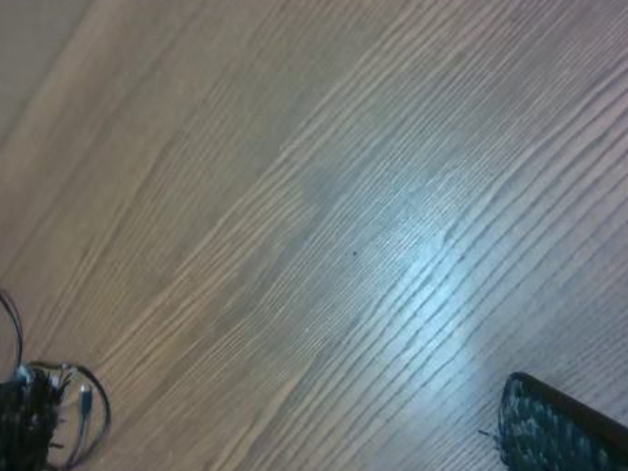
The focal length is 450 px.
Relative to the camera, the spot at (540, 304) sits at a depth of 32.8 centimeters.
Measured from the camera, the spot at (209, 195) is 45.6 centimeters away.
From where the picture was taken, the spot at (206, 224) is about 45.3 centimeters away.
